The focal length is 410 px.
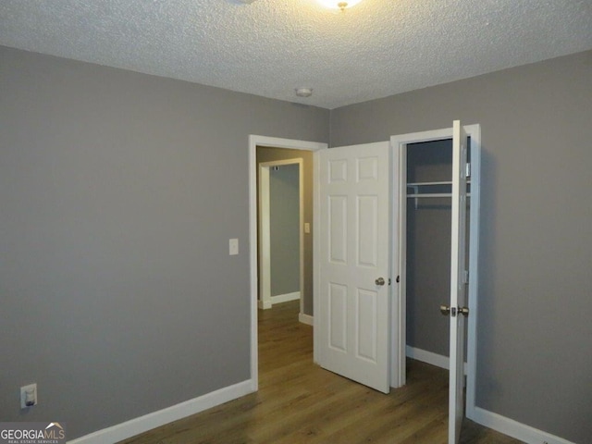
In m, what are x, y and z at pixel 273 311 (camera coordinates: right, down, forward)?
(-0.32, 1.26, 5.75)

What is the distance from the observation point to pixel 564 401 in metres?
2.50

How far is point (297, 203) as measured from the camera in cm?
643

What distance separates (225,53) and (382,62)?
0.95 metres

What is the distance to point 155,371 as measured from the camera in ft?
9.34

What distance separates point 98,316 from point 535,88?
311cm

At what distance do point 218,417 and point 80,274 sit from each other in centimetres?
142

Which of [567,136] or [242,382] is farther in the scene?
[242,382]

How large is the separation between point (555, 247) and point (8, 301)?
3.21m

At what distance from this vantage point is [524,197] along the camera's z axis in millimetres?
2637

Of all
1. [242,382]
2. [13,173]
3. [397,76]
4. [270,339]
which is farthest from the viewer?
[270,339]

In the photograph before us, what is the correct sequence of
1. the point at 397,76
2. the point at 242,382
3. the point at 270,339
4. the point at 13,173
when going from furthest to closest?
the point at 270,339 → the point at 242,382 → the point at 397,76 → the point at 13,173

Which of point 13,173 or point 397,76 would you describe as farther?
point 397,76

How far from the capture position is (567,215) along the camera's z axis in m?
2.46

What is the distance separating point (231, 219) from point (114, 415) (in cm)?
155

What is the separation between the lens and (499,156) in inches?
108

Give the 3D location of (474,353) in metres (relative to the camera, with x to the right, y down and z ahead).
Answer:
(1.26, 0.93, 2.88)

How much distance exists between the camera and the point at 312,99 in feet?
11.4

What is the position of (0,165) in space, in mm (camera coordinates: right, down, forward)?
(-1597, -307, 2205)

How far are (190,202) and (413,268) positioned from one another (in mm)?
2290

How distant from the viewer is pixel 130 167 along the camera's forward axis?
105 inches

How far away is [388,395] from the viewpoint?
10.8 feet

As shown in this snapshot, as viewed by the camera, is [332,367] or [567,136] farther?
[332,367]
